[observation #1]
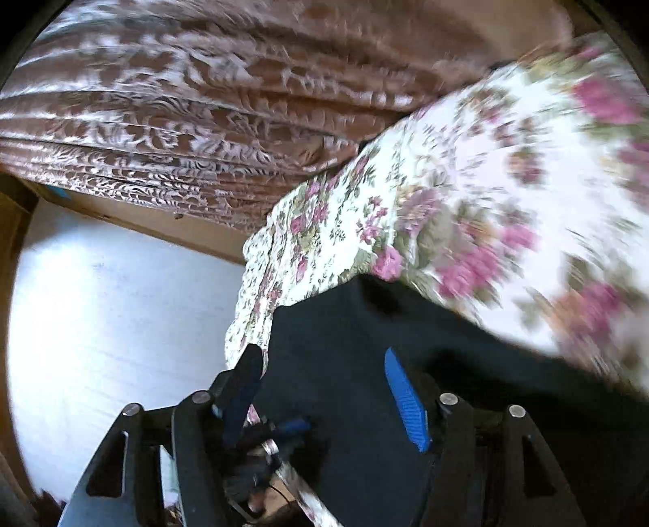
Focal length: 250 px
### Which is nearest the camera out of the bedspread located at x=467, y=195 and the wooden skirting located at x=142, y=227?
the bedspread

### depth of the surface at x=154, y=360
approximately 147.6 cm

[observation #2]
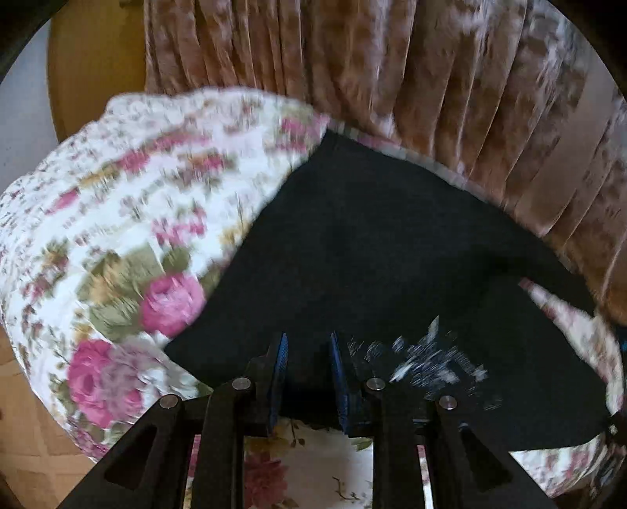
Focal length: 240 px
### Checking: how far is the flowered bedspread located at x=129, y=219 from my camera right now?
approximately 19.6 cm

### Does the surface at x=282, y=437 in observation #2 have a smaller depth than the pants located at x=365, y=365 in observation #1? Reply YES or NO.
YES

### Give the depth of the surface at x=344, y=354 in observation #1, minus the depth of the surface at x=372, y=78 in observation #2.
-5.1 cm

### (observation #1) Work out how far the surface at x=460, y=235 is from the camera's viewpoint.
approximately 17.7 cm

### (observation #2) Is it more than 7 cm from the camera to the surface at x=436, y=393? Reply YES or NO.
YES

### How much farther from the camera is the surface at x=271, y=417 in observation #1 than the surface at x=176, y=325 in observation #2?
19.7 cm

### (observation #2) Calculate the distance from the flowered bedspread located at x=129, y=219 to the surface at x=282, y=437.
approximately 24.2 cm

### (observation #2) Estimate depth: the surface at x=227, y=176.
approximately 26.9 cm

